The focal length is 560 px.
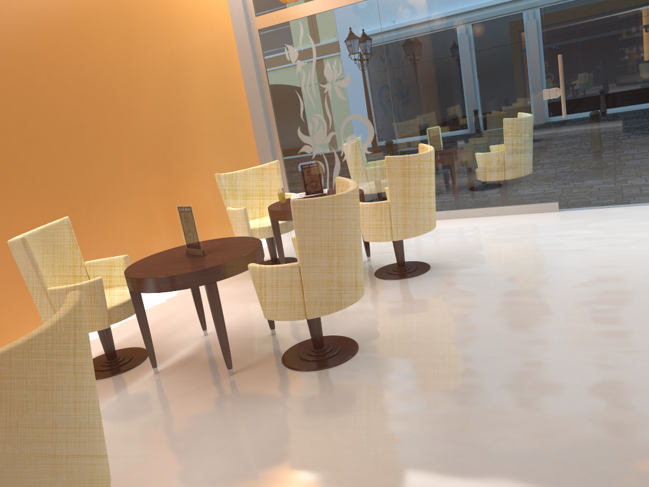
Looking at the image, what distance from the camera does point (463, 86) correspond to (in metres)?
5.91

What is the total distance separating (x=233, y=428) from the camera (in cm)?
276

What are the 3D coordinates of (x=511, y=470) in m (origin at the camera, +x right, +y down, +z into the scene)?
(0.70, 0.85, 2.12)

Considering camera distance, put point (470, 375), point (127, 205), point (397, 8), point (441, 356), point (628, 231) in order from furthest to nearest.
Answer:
point (397, 8)
point (127, 205)
point (628, 231)
point (441, 356)
point (470, 375)

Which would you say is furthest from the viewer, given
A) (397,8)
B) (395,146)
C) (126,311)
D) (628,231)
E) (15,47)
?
(395,146)

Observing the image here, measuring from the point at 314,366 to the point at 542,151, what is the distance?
3.77m

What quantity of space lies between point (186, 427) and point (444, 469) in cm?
135

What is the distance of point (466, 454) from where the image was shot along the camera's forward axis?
88.5 inches

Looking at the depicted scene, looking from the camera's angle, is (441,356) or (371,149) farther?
(371,149)

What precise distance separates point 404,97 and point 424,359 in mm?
3859

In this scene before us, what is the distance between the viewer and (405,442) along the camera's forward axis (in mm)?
2403

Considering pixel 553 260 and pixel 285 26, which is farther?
pixel 285 26

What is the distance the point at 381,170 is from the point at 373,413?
4.27 metres

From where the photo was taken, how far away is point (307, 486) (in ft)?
7.32

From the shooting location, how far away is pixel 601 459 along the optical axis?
2.09 m

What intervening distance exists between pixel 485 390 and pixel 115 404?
2.07 m

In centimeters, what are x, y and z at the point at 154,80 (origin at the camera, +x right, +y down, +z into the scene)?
(-169, -163, 562)

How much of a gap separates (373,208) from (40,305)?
2.40 meters

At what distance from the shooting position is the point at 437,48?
5.92 metres

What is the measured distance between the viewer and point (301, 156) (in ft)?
23.0

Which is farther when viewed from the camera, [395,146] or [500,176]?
[395,146]

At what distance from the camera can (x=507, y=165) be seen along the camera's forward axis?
5945mm

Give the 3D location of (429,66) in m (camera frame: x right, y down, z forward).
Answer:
(1.12, -1.89, 6.01)
